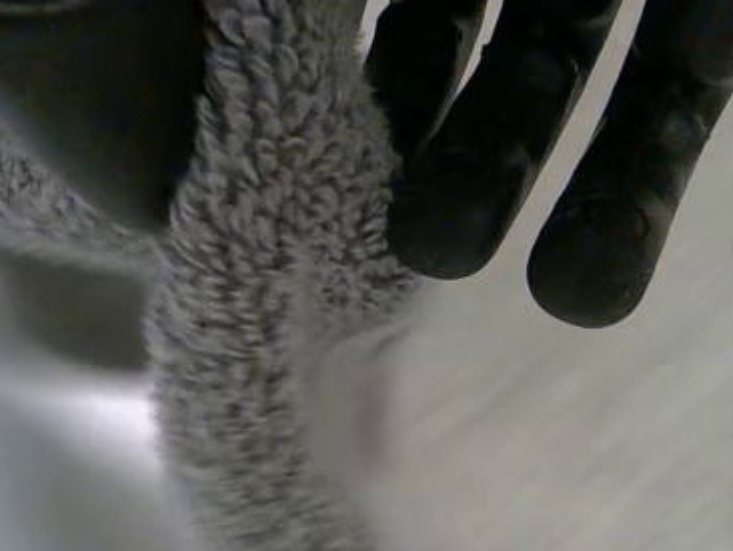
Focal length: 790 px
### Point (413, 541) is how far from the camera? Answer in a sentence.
Point (413, 541) is at a depth of 61.5 cm.

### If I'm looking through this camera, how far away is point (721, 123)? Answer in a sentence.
From where the picture was taken, point (721, 123) is about 55.6 cm away.

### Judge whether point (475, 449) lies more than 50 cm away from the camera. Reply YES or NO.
YES

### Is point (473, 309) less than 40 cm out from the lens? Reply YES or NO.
NO

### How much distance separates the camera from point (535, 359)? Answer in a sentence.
The distance between the lens and point (535, 359) is 59.1 cm.

